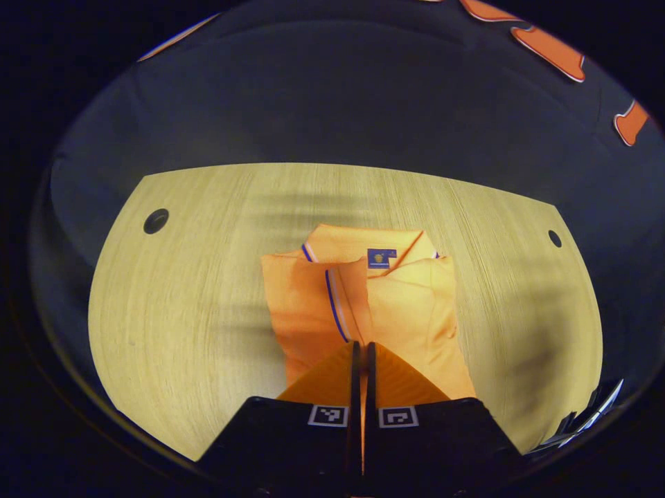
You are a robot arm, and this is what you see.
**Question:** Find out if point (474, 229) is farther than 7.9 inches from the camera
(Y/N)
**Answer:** Y.

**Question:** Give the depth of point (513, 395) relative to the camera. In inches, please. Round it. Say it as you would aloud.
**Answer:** Seven inches.

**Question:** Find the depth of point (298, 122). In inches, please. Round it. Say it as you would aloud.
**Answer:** Twelve inches.

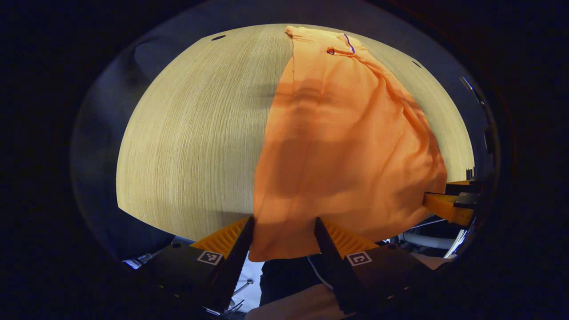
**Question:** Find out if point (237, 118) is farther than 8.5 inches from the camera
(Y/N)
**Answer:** N.

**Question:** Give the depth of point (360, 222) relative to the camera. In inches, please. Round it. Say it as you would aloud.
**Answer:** Six inches.

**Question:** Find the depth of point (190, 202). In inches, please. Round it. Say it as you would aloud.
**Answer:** Six inches.

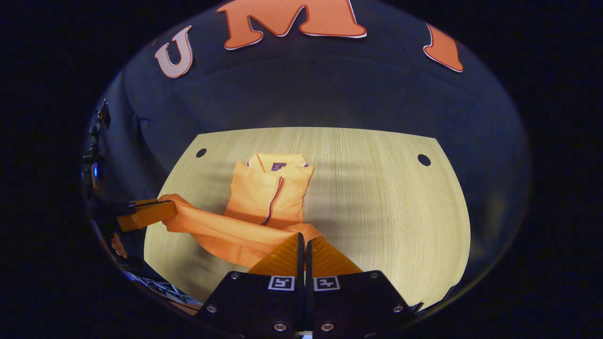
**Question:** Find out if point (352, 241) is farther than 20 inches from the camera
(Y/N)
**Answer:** N.

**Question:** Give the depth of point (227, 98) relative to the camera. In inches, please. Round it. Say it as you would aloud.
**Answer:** Sixteen inches.

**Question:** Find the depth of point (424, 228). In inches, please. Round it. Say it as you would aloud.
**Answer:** Ten inches.

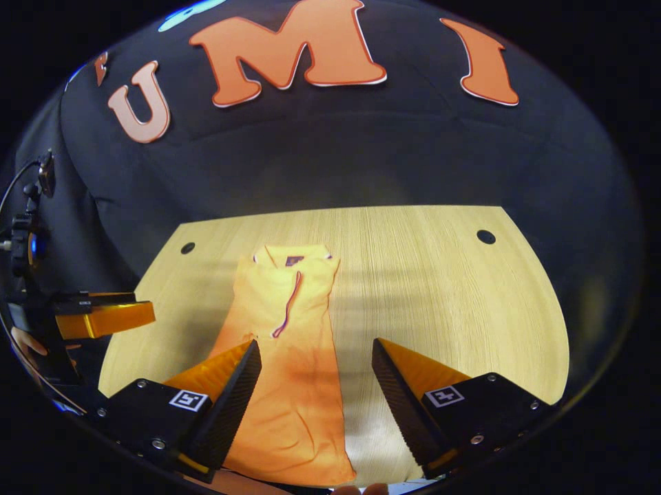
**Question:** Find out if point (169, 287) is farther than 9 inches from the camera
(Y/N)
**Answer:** Y.

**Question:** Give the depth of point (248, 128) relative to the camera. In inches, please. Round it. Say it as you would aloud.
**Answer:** Sixteen inches.

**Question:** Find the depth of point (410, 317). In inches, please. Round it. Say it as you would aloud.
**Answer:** Thirteen inches.

